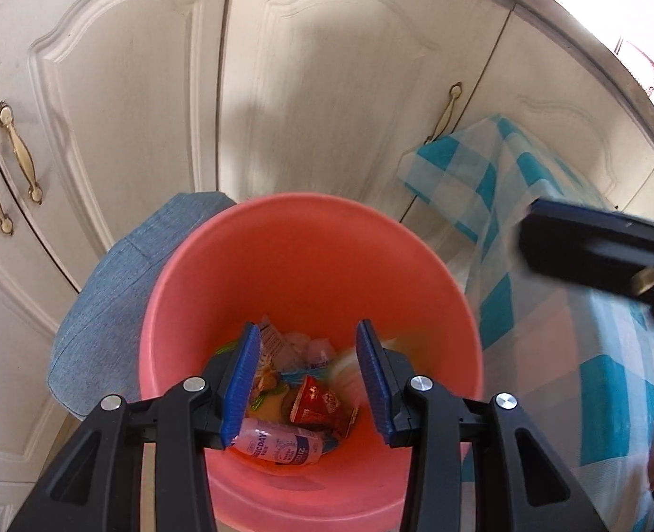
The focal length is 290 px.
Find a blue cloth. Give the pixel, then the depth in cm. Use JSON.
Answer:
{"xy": [113, 296], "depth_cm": 16.2}

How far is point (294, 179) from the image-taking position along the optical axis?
1.890 ft

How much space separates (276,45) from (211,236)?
0.389 metres

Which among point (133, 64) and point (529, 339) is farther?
point (133, 64)

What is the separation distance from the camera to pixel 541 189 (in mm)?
196

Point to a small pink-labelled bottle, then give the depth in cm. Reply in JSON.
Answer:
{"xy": [279, 445], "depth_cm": 23.3}

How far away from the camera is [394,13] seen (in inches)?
11.17

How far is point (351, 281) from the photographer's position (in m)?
0.262

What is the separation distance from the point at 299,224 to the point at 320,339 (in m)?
0.179

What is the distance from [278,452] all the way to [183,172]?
0.497 m

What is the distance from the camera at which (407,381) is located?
8.2cm

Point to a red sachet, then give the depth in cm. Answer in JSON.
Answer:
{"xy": [315, 403], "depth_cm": 27.6}

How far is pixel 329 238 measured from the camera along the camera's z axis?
0.234 metres

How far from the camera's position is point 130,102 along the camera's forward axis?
0.898ft

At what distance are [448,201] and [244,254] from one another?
0.352 m

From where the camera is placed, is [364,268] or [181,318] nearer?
[181,318]

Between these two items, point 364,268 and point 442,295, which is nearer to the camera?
point 442,295

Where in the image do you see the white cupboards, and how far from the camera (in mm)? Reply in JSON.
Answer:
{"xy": [132, 87], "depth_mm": 263}

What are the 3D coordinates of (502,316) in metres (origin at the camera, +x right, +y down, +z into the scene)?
(0.148, 0.043, 0.210)

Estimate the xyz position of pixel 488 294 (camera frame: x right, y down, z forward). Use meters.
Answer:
(0.156, 0.028, 0.250)

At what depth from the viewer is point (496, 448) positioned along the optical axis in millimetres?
55
